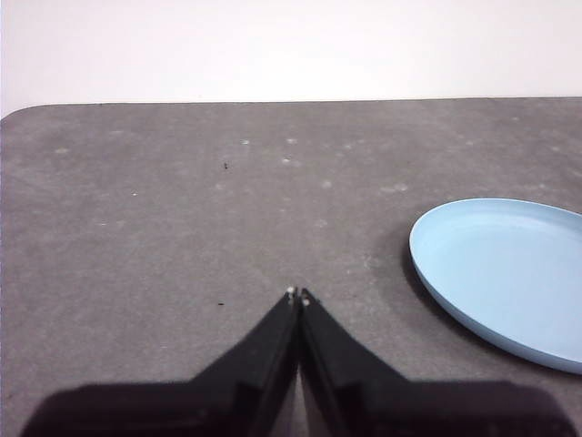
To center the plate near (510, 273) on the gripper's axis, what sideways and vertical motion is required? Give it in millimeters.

Right by 172 millimeters / down by 87 millimeters

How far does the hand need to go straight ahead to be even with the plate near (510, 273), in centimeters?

18.4 centimeters

